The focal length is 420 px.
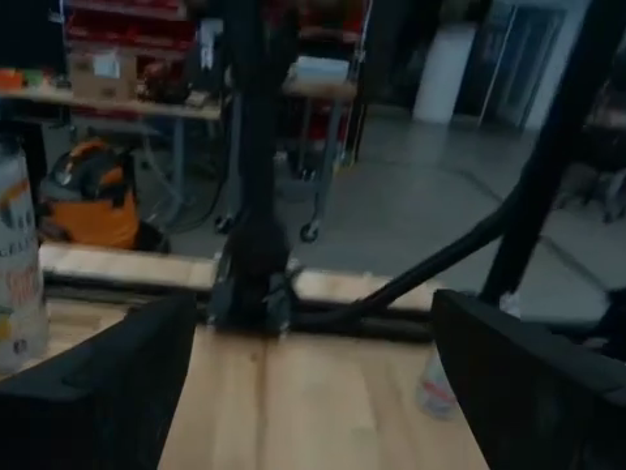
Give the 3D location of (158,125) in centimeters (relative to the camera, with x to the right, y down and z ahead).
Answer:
(-125.0, -87.9, 333.2)

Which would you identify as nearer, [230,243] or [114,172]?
[230,243]

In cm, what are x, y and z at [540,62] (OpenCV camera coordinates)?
(330.0, -251.6, 637.7)

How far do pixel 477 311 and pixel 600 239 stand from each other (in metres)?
4.47

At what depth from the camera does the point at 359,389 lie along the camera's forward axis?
56.2cm

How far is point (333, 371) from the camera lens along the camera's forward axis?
23.00 inches

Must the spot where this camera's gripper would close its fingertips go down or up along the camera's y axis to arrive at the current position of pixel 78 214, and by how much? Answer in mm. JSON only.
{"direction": "up", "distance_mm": 120}

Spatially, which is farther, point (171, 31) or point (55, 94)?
point (171, 31)

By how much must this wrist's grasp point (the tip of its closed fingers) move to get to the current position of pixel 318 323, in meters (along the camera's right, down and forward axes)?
(0.006, 0.114, 0.537)

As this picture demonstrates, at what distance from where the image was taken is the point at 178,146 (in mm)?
2895

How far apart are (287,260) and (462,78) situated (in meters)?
6.56

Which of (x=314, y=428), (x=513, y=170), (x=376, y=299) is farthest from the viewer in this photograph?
(x=513, y=170)

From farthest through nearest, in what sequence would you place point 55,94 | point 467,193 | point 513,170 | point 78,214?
1. point 513,170
2. point 467,193
3. point 55,94
4. point 78,214

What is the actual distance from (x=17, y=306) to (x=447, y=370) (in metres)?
0.29

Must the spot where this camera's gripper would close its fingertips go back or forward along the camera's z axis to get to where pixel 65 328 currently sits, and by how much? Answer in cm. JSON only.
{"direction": "forward", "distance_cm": 22.8}

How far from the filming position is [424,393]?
21.39 inches

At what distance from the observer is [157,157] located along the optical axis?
3.42 m

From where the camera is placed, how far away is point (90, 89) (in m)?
2.33

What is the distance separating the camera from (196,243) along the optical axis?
2648 millimetres

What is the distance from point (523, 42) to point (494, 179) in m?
2.68

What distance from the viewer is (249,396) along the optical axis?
0.52 m

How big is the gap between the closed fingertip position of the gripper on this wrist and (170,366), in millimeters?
41

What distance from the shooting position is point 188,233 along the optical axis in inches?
108.63

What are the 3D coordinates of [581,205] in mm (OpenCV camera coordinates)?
(2862, -313, 4712)

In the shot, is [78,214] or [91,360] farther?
[78,214]

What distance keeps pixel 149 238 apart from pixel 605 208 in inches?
177.40

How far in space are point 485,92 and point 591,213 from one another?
290.3cm
